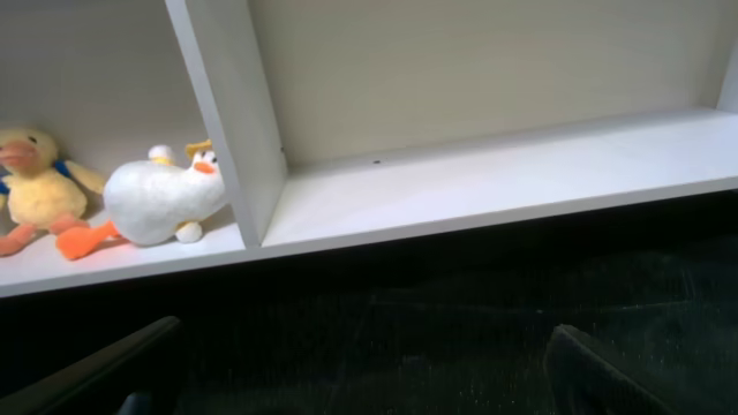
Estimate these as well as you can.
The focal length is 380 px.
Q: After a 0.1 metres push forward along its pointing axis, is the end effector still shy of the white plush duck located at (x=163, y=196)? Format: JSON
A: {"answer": true}
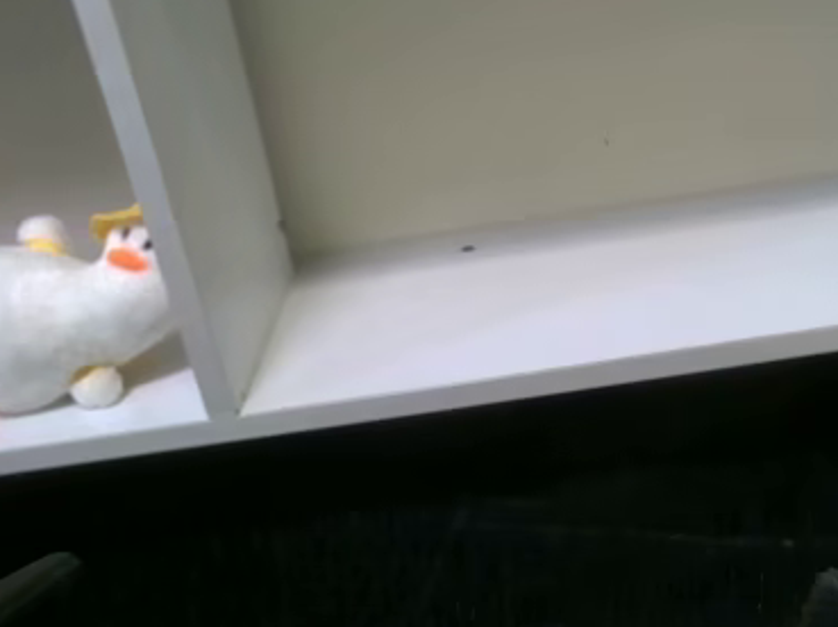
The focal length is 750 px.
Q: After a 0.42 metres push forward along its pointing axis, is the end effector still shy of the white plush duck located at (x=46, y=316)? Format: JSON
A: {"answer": false}
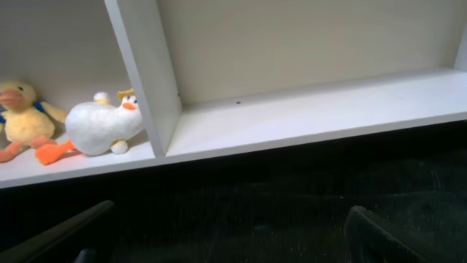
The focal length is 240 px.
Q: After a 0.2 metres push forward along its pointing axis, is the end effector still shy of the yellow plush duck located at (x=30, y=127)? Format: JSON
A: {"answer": true}
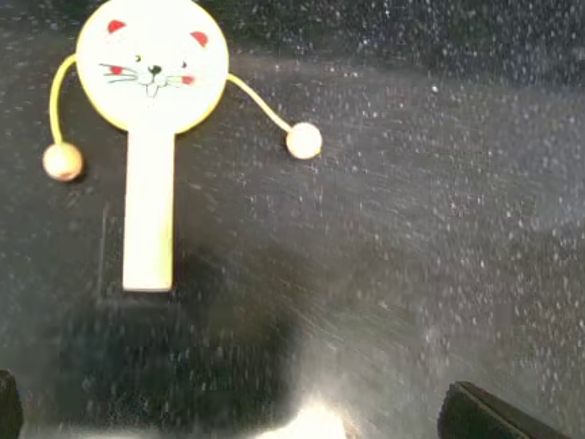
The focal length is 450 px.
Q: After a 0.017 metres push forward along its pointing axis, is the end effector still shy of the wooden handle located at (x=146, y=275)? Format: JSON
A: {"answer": true}
